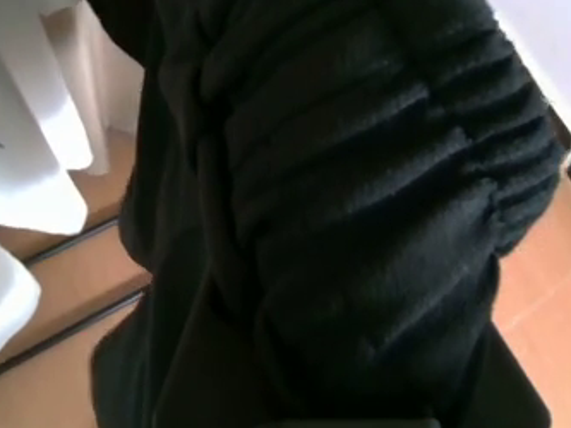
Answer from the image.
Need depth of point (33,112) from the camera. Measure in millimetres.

543 millimetres.

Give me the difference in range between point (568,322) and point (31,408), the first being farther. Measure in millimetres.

362 millimetres.

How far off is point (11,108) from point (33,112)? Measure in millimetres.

66 millimetres.

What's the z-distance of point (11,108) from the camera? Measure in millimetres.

478 millimetres.

